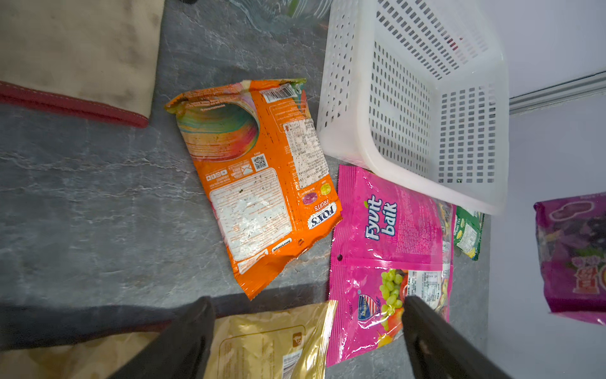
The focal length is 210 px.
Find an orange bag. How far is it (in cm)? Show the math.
Position in the image: (245, 124)
Opposite edges: (231, 84), (300, 253)
Size in the image = √((300 - 231)² + (253 - 84)²) = 183 px
Physical size ≈ 15.9 cm
Distance from the camera = focal length × physical size / size in the image = 210 × 15.9 / 183 = 18.2 cm
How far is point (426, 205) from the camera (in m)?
0.317
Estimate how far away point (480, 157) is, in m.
0.360
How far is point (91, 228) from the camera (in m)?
0.143
